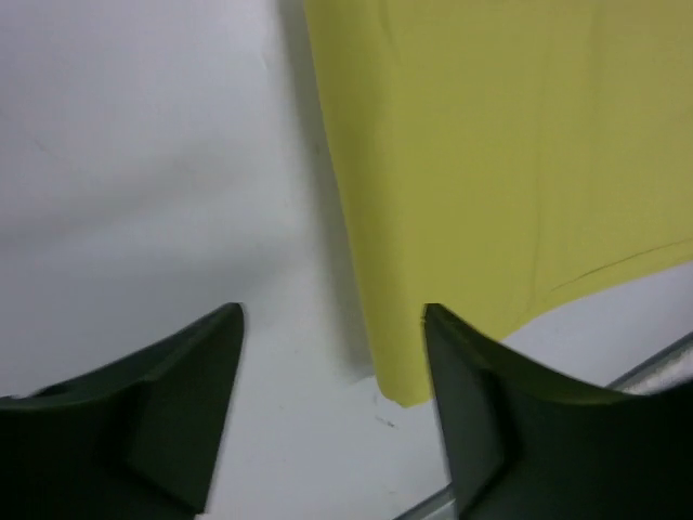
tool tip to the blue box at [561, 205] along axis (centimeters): Not in the image
